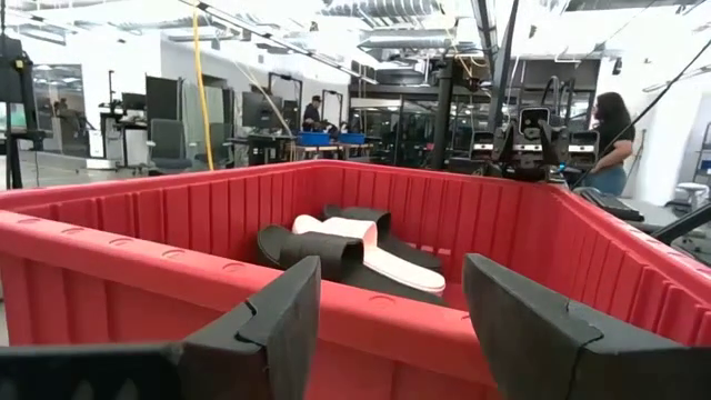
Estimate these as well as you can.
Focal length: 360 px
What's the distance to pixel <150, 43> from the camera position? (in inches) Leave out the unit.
215
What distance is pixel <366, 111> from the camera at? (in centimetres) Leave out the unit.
608
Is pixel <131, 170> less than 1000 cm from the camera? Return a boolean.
True
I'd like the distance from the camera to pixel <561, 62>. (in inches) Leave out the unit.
215
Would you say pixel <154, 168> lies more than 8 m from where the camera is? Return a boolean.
False
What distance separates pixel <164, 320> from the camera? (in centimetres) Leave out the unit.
17
